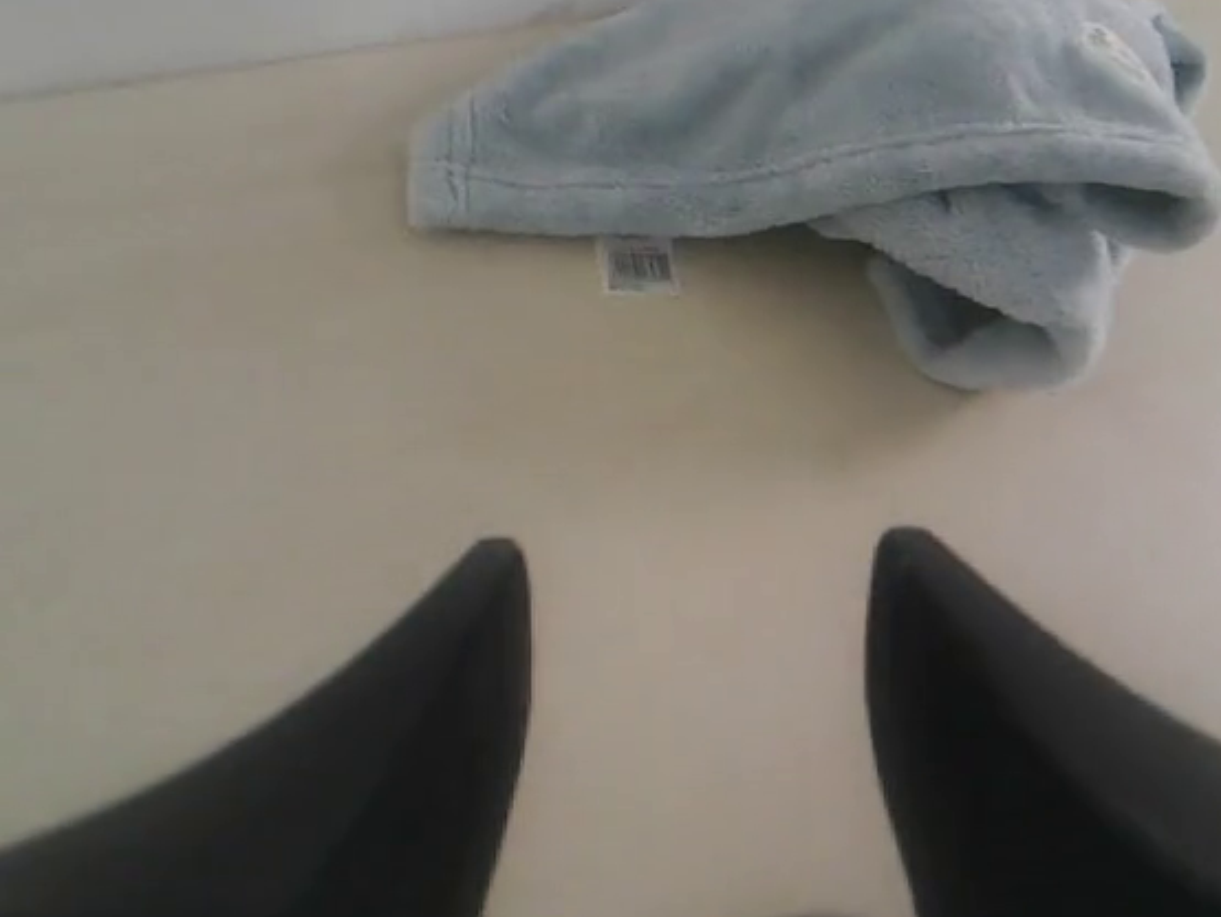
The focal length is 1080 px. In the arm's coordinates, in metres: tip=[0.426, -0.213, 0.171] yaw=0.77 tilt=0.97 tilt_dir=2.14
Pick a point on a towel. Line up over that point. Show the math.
Towel: pixel (838, 104)
Spot straight below the gripper: (503, 899)
Gap right in the picture ≈ 0.085 m
Gap up in the picture ≈ 0.245 m
Picture right, in the arm's axes = (cos(yaw), sin(yaw)) = (cos(0.77), sin(0.77)) = (0.718, 0.696)
Picture up, in the arm's axes = (-sin(yaw), cos(yaw)) = (-0.696, 0.718)
Move = gap right × picture right + gap up × picture up = 0.085 × (0.718, 0.696) + 0.245 × (-0.696, 0.718) = (-0.109, 0.235) m
New position = tip + move = (0.426, -0.213) + (-0.109, 0.235) = (0.317, 0.022) m
Distance to move = √((-0.109)² + 0.235²) = 0.259 m
Already lined up (within 0.02 m)? 0.259 ≥ 0.02, so no
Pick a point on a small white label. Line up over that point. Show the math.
Small white label: pixel (640, 263)
Spot straight below the gripper: (503, 899)
Gap right in the picture ≈ 0.030 m
Gap up in the picture ≈ 0.212 m
Picture right, in the arm's axes = (cos(yaw), sin(yaw)) = (cos(0.77), sin(0.77)) = (0.718, 0.696)
Picture up, in the arm's axes = (-sin(yaw), cos(yaw)) = (-0.696, 0.718)
Move = gap right × picture right + gap up × picture up = 0.030 × (0.718, 0.696) + 0.212 × (-0.696, 0.718) = (-0.126, 0.173) m
New position = tip + move = (0.426, -0.213) + (-0.126, 0.173) = (0.300, -0.040) m
Distance to move = √((-0.126)² + 0.173²) = 0.214 m
Already lined up (within 0.02 m)? 0.214 ≥ 0.02, so no
